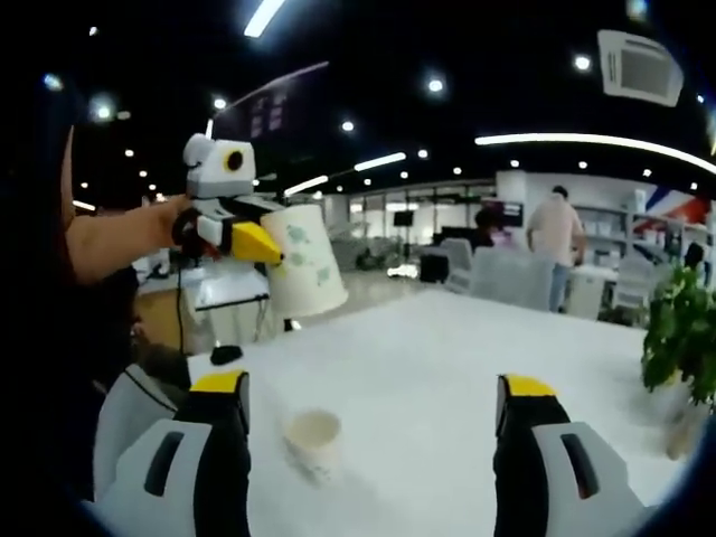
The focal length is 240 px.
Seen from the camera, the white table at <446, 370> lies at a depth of 0.52 m.
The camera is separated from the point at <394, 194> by 5.69 m.
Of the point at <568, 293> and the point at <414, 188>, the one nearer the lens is the point at <568, 293>.
